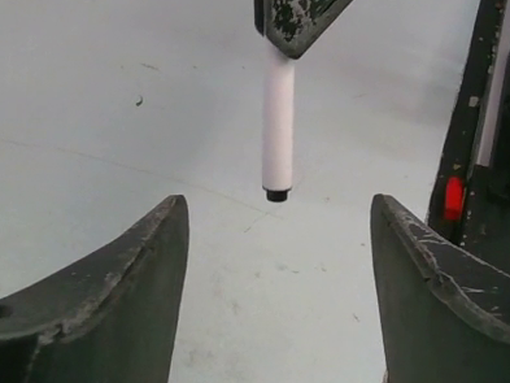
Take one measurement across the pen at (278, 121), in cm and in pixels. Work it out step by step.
Actual size ≈ 4.6 cm
Edge pixels: (276, 200), (280, 54)
Size in the image = √((280 − 276)² + (200 − 54)²) = 146 px
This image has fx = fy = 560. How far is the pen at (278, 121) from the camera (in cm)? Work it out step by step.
Distance from the camera = focal length × actual size / size in the image = 560 × 4.6 / 146 = 17.6 cm
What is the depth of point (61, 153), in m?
0.43
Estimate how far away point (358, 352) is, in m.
0.33
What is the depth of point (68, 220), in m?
0.39
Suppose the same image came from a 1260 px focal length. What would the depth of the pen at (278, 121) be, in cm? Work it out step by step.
Distance from the camera = focal length × actual size / size in the image = 1260 × 4.6 / 146 = 39.7 cm
